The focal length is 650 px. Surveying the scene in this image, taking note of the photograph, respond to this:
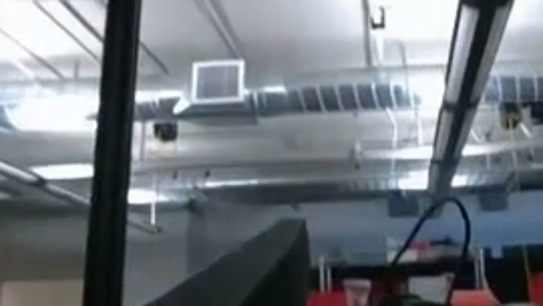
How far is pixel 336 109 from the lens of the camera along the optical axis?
4.61 meters

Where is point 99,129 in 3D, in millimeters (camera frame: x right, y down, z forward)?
(-207, -30, 861)

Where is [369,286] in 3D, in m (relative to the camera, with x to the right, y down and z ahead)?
(0.389, 0.526, 2.539)

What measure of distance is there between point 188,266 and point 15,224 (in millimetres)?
1545

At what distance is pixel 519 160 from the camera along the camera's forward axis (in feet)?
16.29

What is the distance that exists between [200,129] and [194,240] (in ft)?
3.56

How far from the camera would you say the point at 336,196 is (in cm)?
547.2

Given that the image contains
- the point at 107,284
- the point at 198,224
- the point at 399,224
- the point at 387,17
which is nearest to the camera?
the point at 107,284

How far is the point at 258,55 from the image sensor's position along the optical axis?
444.1 centimetres

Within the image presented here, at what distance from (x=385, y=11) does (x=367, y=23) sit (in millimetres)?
171

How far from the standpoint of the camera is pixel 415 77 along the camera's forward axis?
14.427 feet

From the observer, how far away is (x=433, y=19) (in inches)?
153.31

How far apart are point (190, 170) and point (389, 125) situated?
1697 mm

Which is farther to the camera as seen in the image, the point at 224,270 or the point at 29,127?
the point at 29,127

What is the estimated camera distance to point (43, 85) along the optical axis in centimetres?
472.0

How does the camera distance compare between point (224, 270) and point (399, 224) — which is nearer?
point (224, 270)

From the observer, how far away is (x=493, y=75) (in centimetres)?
422.6

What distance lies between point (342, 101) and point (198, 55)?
1022 millimetres

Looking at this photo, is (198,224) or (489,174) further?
(198,224)

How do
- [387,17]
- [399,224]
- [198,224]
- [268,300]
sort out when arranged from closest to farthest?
1. [268,300]
2. [387,17]
3. [399,224]
4. [198,224]

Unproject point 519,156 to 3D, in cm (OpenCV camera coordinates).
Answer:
(198.9, 2.8, 493.7)

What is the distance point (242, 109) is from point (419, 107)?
1.24 meters

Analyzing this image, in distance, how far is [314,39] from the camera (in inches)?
165.59
